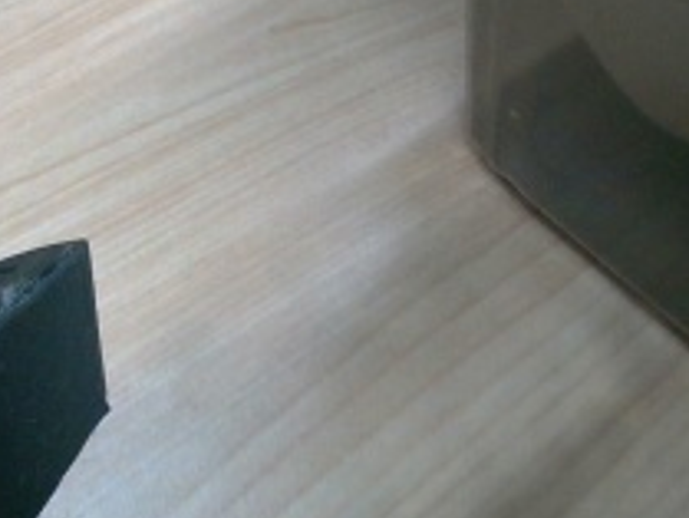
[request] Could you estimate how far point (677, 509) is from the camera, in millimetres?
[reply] About 140 millimetres.
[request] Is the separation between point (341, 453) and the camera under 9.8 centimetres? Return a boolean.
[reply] False
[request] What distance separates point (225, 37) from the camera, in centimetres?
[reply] About 21.8 centimetres.
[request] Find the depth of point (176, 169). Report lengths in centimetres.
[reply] About 19.1 centimetres.
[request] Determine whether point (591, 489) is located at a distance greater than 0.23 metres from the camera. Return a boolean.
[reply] False
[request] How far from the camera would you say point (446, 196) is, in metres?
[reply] About 0.183 metres.
